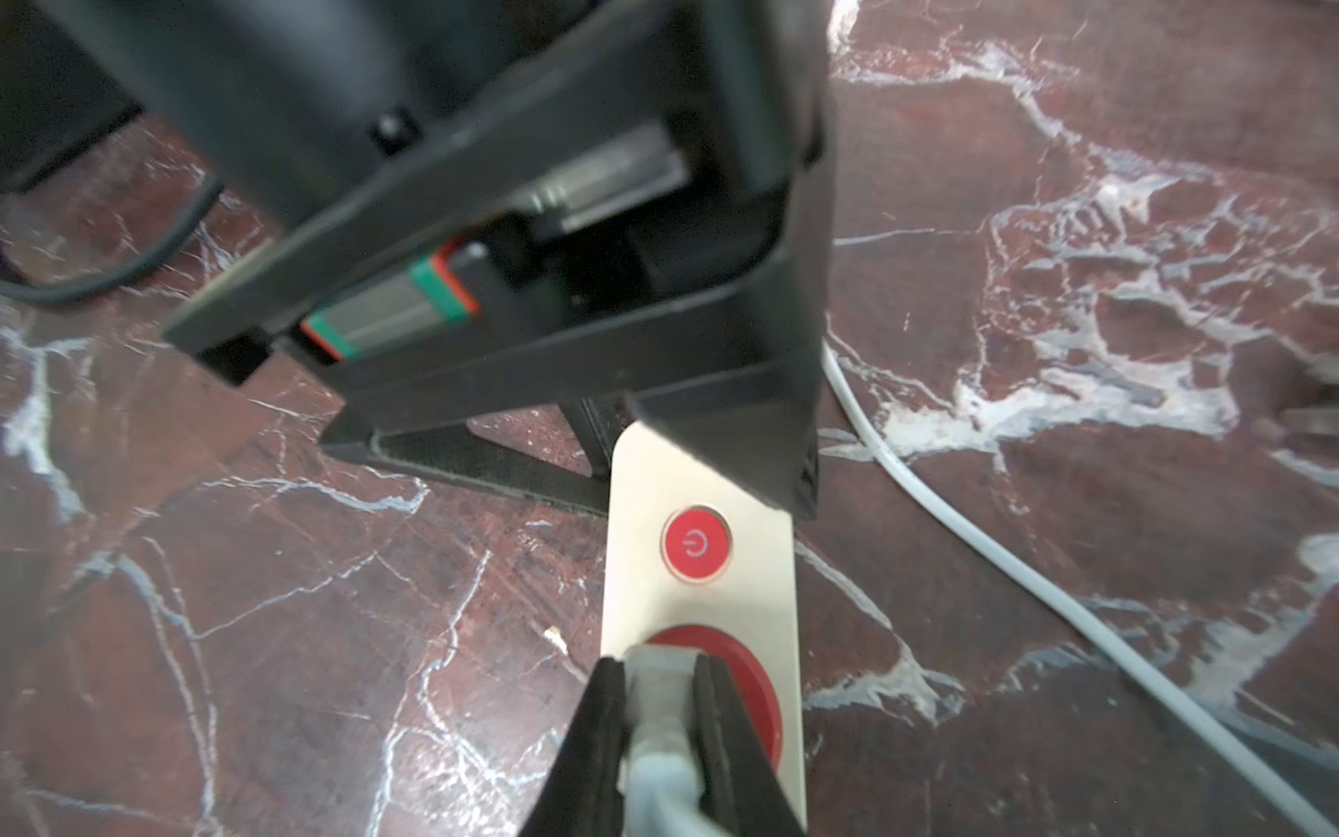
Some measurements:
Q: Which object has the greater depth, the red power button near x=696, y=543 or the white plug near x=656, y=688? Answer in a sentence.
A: Between the red power button near x=696, y=543 and the white plug near x=656, y=688, the greater distance from the camera belongs to the red power button.
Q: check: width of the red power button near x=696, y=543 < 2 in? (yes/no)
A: yes
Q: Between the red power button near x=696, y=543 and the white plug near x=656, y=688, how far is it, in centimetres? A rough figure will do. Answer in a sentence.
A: The Euclidean distance from the white plug near x=656, y=688 to the red power button near x=696, y=543 measures 4 cm.
